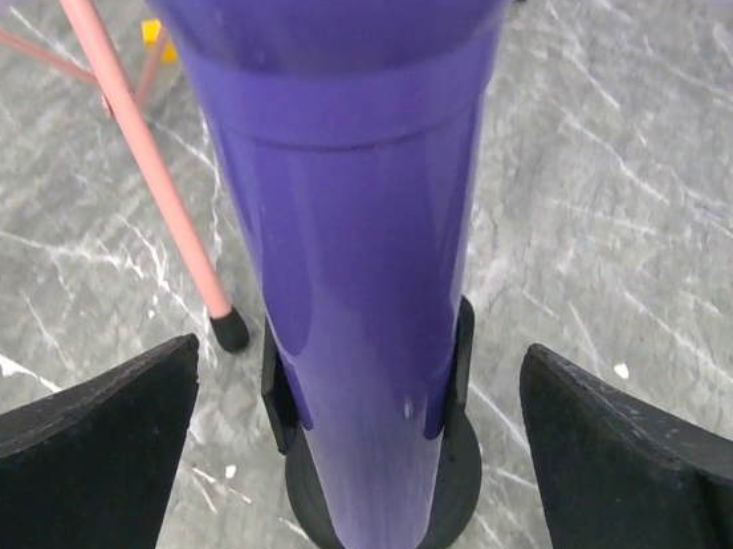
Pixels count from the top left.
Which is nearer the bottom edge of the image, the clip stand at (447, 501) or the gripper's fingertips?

the clip stand at (447, 501)

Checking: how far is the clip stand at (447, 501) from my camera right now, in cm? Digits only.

30.4

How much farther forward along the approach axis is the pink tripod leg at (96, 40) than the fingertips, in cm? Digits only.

18.9

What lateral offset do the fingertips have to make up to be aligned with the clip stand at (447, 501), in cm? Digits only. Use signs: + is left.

-4.1

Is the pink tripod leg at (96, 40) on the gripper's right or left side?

left

